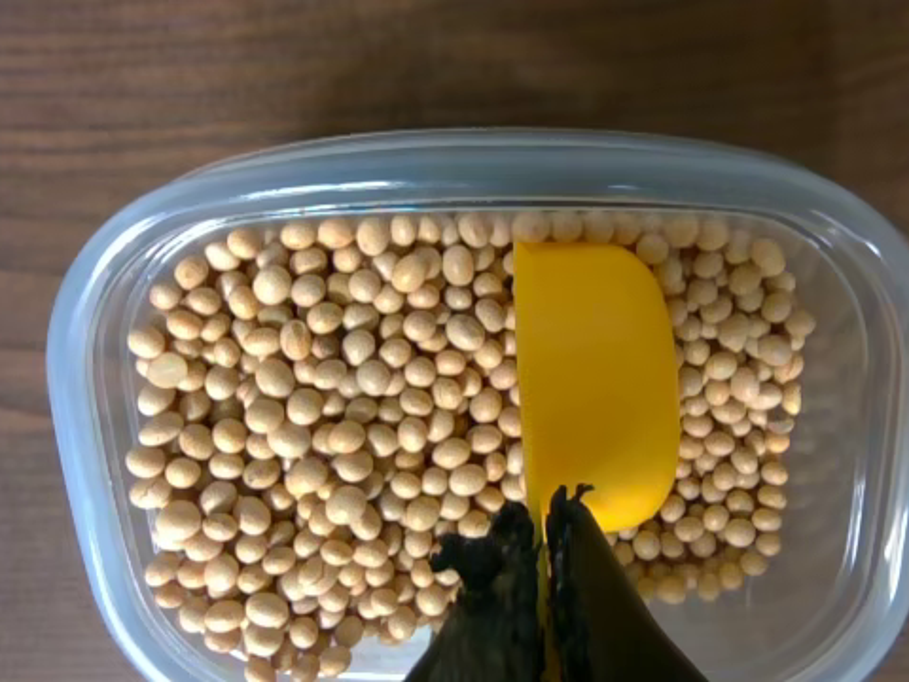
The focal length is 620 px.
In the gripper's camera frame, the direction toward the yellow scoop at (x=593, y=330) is up.
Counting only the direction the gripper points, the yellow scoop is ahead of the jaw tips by 2.9 centimetres.
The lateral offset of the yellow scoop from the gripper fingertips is 1.2 centimetres right.
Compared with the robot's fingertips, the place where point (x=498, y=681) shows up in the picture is lower.
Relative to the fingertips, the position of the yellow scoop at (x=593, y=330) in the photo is higher.
